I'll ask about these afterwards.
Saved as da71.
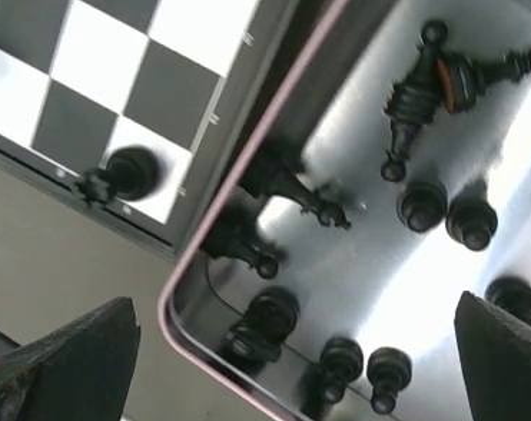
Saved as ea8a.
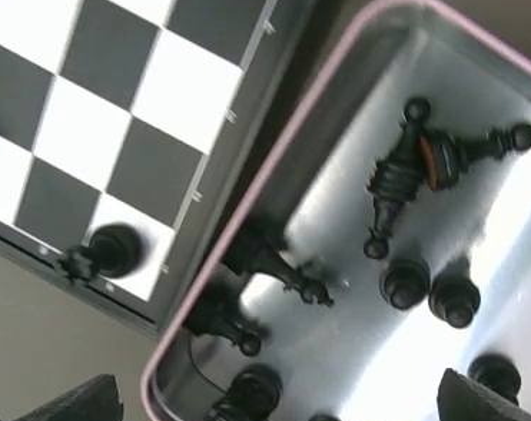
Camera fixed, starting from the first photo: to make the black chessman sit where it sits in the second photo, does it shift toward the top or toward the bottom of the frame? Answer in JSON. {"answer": "toward the bottom"}
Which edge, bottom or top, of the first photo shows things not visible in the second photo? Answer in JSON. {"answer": "bottom"}
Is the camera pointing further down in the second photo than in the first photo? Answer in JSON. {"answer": "no"}
